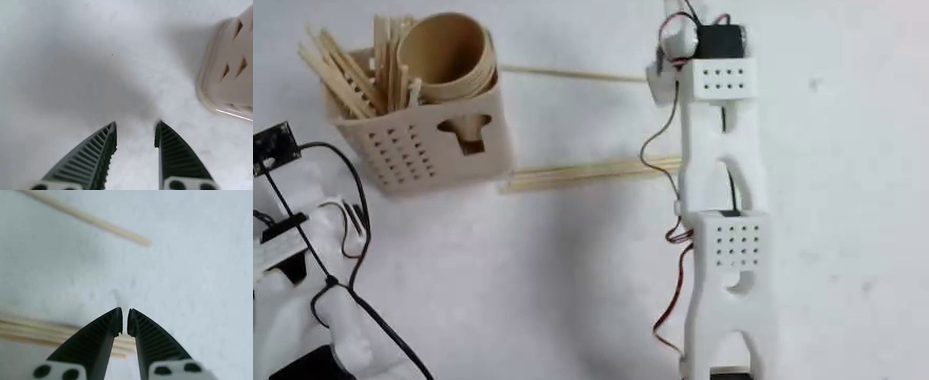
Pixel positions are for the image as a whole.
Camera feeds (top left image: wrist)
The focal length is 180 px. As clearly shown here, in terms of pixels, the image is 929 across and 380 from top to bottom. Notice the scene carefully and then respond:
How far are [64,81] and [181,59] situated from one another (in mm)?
96

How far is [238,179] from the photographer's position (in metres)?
0.150

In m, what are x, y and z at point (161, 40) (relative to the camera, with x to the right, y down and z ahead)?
(0.031, -0.041, 0.141)

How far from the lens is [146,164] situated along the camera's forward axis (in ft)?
0.494

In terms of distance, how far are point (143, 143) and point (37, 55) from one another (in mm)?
111

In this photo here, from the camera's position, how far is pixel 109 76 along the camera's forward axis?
144mm

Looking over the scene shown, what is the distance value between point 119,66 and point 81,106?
0.146 ft

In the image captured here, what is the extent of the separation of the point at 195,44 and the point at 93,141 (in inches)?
4.16

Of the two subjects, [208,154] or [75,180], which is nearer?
[75,180]

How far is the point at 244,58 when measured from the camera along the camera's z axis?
8.9 cm

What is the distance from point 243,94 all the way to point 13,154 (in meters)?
0.170

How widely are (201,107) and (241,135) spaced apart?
41 mm

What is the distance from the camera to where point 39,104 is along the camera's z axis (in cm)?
14.7

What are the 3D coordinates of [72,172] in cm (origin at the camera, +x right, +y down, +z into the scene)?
(-2.3, 3.6, 8.3)

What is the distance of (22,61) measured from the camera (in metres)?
0.145

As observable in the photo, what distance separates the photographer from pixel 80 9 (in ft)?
0.458

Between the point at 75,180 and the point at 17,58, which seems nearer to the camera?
the point at 75,180

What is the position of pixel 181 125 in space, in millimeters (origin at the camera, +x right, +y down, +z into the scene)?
(48, 26, 147)

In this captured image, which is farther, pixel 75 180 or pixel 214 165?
pixel 214 165

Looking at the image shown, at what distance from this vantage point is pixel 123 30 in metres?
0.141

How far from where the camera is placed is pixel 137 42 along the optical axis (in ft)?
0.464
